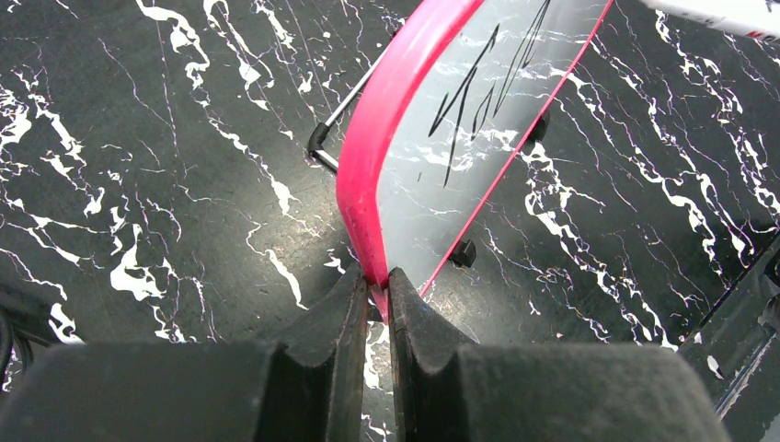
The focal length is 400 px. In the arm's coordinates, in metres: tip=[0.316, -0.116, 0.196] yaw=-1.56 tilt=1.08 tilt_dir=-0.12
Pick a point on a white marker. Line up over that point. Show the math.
White marker: pixel (751, 23)
Where the gripper would land: (324, 288)
Error right in the picture ≈ 0.111 m
Error up in the picture ≈ 0.079 m
Picture right, in the arm's axes = (cos(yaw), sin(yaw)) = (cos(-1.56), sin(-1.56)) = (0.011, -1.000)
Picture up, in the arm's axes = (-sin(yaw), cos(yaw)) = (1.000, 0.011)
Move = error right * picture right + error up * picture up = 0.111 * (0.011, -1.000) + 0.079 * (1.000, 0.011) = (0.080, -0.110) m
Target = tip + move = (0.316, -0.116) + (0.080, -0.110) = (0.396, -0.226) m
Length of the move = sqrt(0.080^2 + (-0.110)^2) = 0.136 m
Already lined up (within 0.02 m)? 0.136 >= 0.02, so no
